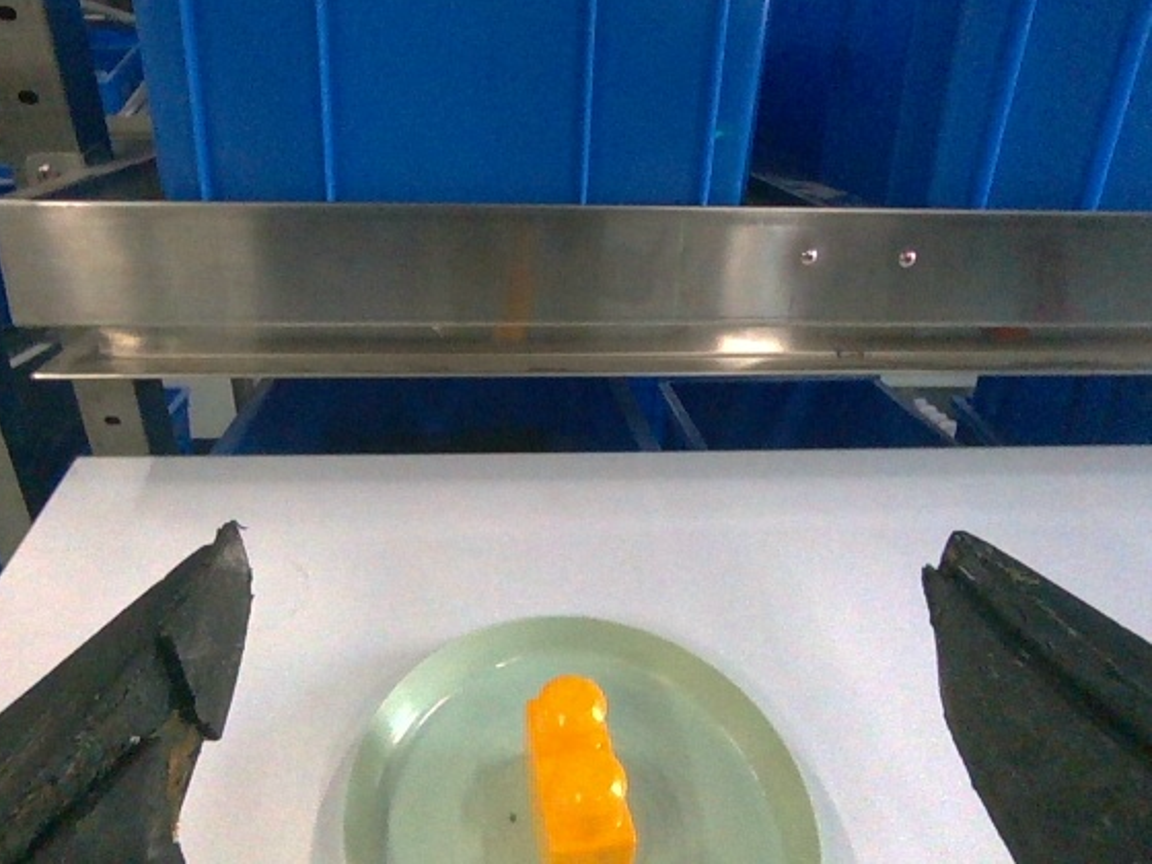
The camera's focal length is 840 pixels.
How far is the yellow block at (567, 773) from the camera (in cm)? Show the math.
Real span ~ 3.4 cm
Edges: (530, 780), (621, 765)
Apparent span = sqrt((621 - 530)**2 + (780 - 765)**2) = 92 px
Depth = focal length * real span / apparent span = 840 * 3.4 / 92 = 31.0 cm
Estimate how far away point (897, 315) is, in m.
0.482
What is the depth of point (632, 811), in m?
0.335
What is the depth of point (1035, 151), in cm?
45.8
